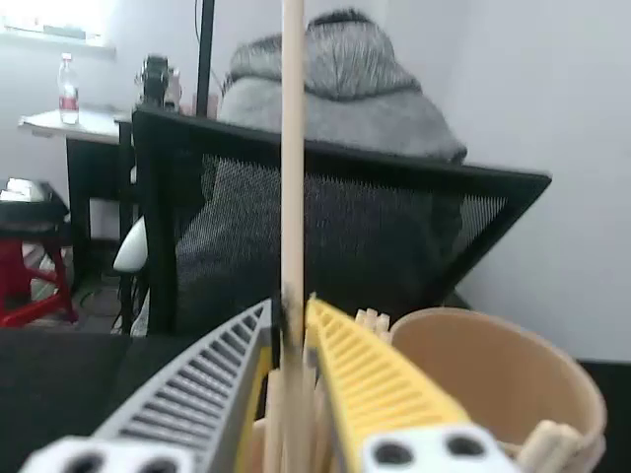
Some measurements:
Check which of pixel [74, 420] and pixel [98, 295] is farther from the camera. -> pixel [98, 295]
is pixel [162, 185] closer than 10 in to the camera
Write 1 for yes and 0 for no. -> 0
Check whether the distance from the camera to pixel [575, 245] is below 20 in. Write 1 for yes and 0 for no. -> 0
Give me the depth of pixel [126, 64]. Report lengths in inches. -> 79 in
I'd like the distance from the camera to pixel [574, 118]. Report lengths in inches. -> 41 in
I want to know how far pixel [449, 280] is from the camera. Report lengths in inches. -> 26 in
